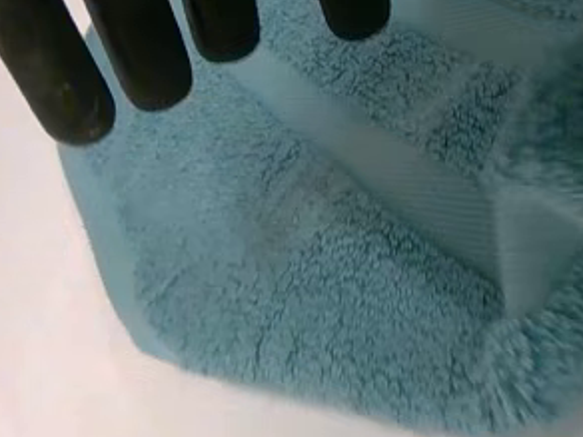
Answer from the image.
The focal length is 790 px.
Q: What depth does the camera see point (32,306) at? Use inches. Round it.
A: The distance between the lens and point (32,306) is 14 inches.
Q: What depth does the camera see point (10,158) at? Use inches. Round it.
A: The distance between the lens and point (10,158) is 17 inches.
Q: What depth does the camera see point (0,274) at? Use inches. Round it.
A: The distance between the lens and point (0,274) is 16 inches.
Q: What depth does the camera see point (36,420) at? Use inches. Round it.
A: The distance between the lens and point (36,420) is 13 inches.
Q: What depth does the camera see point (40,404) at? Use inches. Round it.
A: The distance between the lens and point (40,404) is 13 inches.
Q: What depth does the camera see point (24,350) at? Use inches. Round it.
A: The distance between the lens and point (24,350) is 14 inches.
